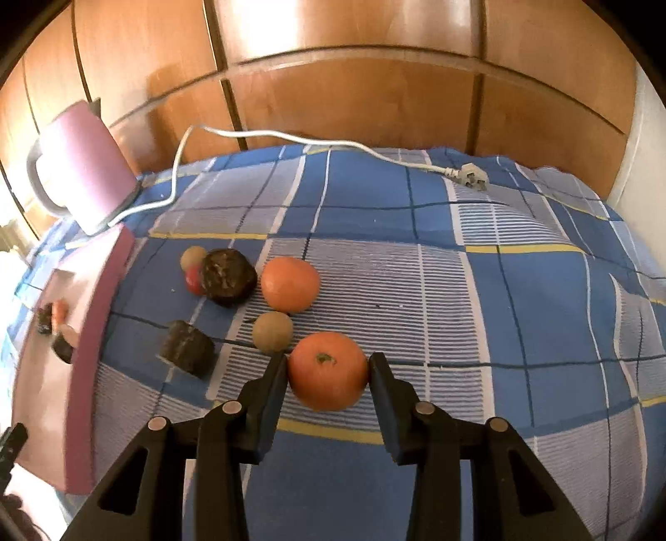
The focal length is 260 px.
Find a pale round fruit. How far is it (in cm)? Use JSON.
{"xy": [274, 327], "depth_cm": 15.1}
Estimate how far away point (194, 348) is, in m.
0.137
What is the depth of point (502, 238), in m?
0.191
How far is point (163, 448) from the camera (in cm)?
5.2
